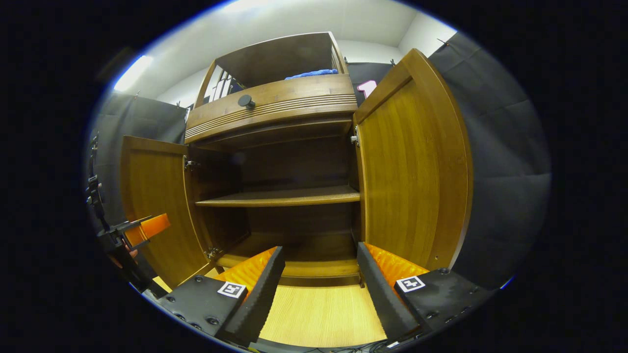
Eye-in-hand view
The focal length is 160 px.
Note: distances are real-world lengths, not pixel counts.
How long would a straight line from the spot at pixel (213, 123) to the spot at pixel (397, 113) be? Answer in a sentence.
That's roughly 47.1cm.
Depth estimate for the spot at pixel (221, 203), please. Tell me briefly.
About 40.9cm from the camera.
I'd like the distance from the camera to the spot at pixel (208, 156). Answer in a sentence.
It's 50.0cm away.
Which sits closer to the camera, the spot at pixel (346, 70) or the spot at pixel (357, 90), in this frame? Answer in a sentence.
That would be the spot at pixel (346, 70).
